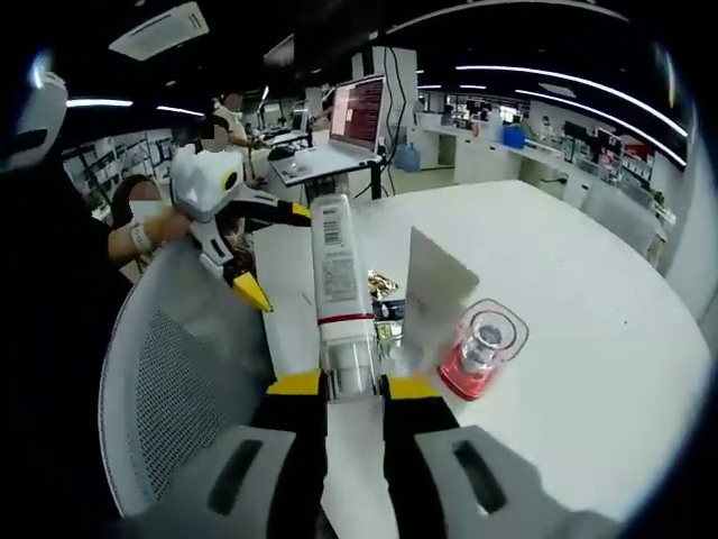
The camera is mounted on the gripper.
Say how far the white tube @ (x=339, y=294) is from the red-capped bottle @ (x=484, y=349). In centimetres, please.
Answer: 8.1
How far away does the point at (x=441, y=206) sit from the point where this was shot? In centimetres, please.
Answer: 62.3
What's the spatial distance between the point at (x=420, y=144) and the point at (x=404, y=372)? In centimetres, please.
Answer: 374.8
Compute the depth of the red-capped bottle @ (x=484, y=349) in camera coordinates. In centimetres, please.
Answer: 10.5
does the camera sit more than 30cm from the point at (x=404, y=372)
(Y/N)
Answer: N
I need the actual distance from the point at (x=496, y=355) to the point at (x=412, y=349), not the on-screen one. In centimetres, please.
Answer: 6.2
